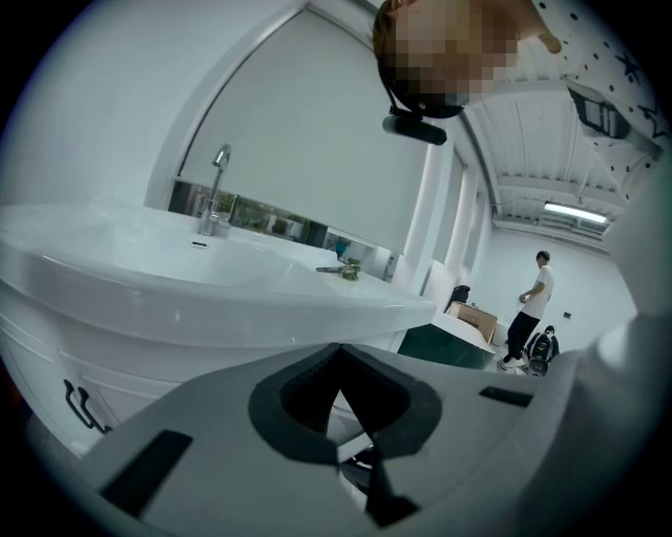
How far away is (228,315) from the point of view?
0.104m

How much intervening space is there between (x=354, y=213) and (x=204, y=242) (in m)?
0.784

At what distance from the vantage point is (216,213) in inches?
15.37

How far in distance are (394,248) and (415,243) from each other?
20.0 centimetres

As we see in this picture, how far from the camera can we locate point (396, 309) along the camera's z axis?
0.223 meters

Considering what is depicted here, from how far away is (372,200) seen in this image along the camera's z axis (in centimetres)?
98.5

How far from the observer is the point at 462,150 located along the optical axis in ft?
4.810

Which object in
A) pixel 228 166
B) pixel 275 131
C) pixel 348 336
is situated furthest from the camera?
pixel 275 131

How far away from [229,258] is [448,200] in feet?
7.102

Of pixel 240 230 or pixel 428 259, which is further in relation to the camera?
pixel 428 259

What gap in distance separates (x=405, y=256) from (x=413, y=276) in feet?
0.599

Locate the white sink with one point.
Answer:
(190,278)

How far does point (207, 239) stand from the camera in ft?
1.237

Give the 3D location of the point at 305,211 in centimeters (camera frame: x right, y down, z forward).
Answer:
(-16.8, -28.0, 77.6)

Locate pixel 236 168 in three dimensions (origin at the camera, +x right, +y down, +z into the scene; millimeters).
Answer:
(-438, -424, 555)

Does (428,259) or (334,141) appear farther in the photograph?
(428,259)

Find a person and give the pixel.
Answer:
(530, 310)

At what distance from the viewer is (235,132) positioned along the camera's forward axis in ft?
1.640

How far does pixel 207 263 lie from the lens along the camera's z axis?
35.3cm
